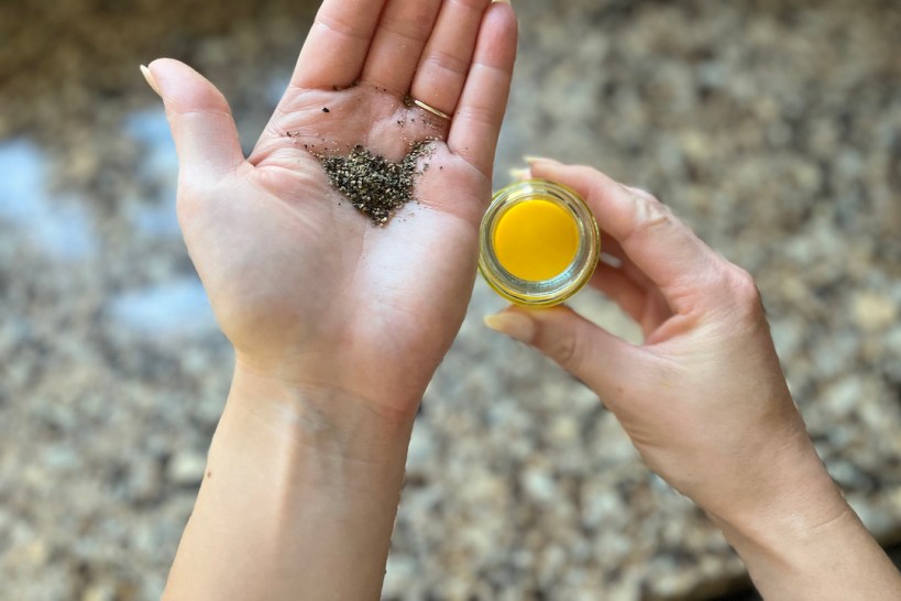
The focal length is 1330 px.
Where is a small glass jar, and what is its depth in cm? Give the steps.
Position in the image: (538, 243)
Edge pixels: (537, 306), (539, 179)
Size in pixels = √((539 − 537)² + (306 − 179)²) = 127 px
Physical size ≈ 4.5 cm
Distance = focal length × physical size ÷ size in pixels = 1330 × 4.5 ÷ 127 = 47.1 cm
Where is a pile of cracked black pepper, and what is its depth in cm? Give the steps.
Position in the image: (375, 179)
Edge pixels: (328, 178), (417, 175)
Size in pixels = √((417 − 328)² + (178 − 175)²) = 89 px
Physical size ≈ 3.1 cm
Distance = focal length × physical size ÷ size in pixels = 1330 × 3.1 ÷ 89 = 46.3 cm
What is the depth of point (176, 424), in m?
0.589
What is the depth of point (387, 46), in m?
0.475
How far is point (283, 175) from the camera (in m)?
0.446
